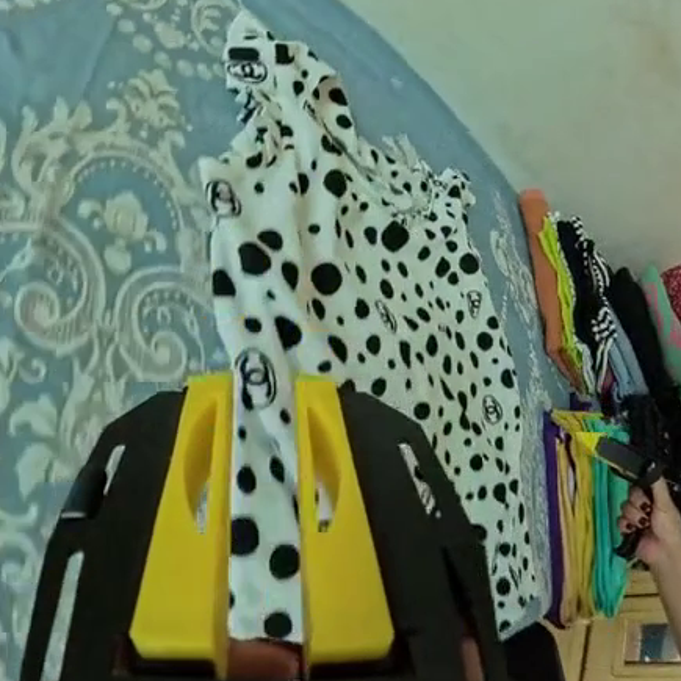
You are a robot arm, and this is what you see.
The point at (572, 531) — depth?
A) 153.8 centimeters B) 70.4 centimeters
B) 70.4 centimeters
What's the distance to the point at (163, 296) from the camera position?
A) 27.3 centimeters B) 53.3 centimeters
A) 27.3 centimeters
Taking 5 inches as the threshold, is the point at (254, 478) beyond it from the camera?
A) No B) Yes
B) Yes
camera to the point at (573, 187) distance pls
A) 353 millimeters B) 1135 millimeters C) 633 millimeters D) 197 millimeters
B) 1135 millimeters
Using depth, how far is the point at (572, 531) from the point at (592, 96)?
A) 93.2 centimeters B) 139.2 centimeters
A) 93.2 centimeters
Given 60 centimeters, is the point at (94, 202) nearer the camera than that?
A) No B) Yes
B) Yes
